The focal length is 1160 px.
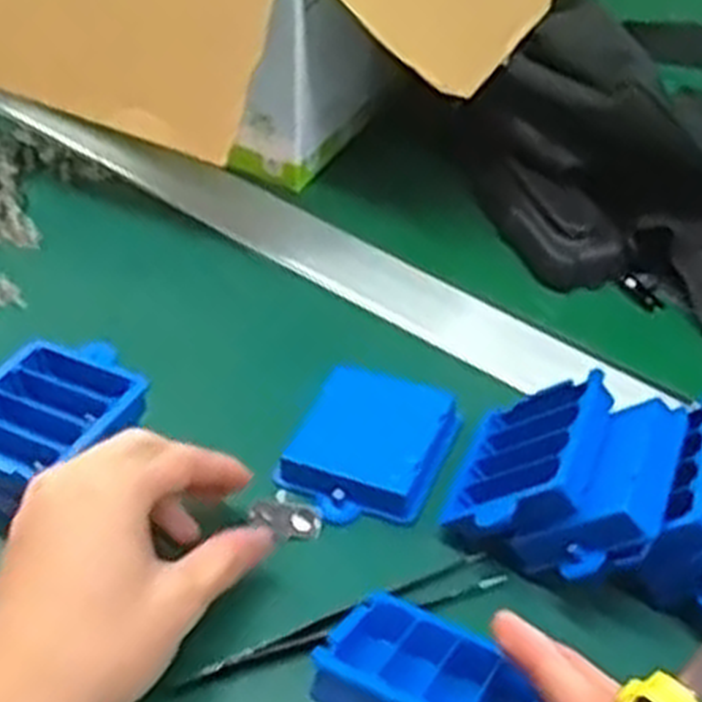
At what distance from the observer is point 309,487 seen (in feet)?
1.587

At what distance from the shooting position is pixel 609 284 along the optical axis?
23.29 inches

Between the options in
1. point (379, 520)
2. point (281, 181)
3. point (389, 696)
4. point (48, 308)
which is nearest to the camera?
point (389, 696)

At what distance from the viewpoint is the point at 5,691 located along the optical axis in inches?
13.88

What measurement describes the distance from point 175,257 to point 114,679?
27.7cm

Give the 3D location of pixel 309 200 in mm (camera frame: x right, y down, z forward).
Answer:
(-23, -82, 650)

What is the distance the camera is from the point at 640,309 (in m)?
0.582

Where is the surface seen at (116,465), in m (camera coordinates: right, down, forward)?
(-0.083, 0.040, 0.408)

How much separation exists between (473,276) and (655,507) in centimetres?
22.0

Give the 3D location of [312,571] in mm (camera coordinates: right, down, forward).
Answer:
(-15, 89, 464)

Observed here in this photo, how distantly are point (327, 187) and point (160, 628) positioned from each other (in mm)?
328

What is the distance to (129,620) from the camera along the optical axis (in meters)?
0.376

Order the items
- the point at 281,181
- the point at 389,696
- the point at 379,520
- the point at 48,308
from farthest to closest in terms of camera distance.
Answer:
the point at 281,181
the point at 48,308
the point at 379,520
the point at 389,696

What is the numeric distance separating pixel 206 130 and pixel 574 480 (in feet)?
0.888

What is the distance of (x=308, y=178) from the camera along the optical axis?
656mm

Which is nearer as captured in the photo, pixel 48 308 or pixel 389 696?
pixel 389 696

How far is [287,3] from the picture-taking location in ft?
1.875

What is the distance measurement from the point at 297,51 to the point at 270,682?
32.2 cm

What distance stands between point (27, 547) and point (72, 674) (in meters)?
0.052

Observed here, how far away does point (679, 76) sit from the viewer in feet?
2.365

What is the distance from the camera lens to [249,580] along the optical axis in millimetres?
458

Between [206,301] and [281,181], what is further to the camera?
[281,181]

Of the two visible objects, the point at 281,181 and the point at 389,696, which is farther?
the point at 281,181
